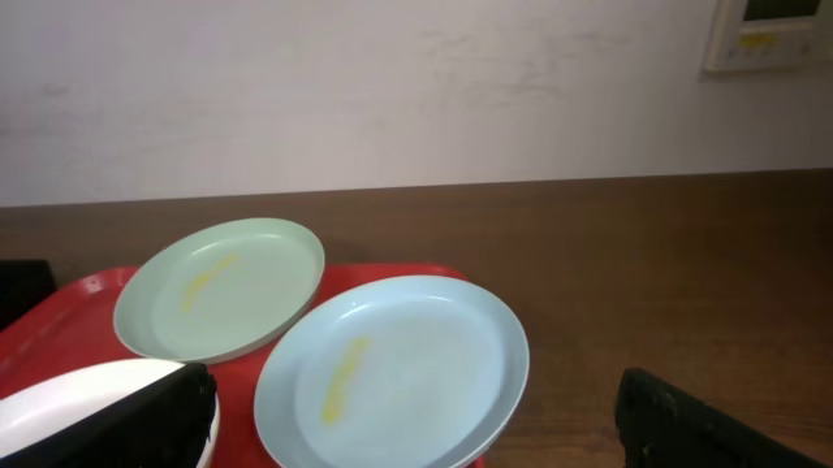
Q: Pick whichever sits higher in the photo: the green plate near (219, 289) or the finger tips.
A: the green plate near (219, 289)
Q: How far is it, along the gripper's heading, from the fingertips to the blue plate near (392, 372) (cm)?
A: 16.7
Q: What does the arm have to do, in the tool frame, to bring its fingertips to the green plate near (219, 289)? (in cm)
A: 19.2 left, 15.1 down, 27.9 forward
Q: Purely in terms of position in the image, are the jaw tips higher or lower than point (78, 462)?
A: higher
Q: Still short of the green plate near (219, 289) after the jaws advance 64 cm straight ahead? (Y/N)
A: N
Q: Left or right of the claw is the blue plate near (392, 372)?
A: left
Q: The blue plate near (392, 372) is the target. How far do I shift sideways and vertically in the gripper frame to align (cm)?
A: 1.6 left, 15.0 down
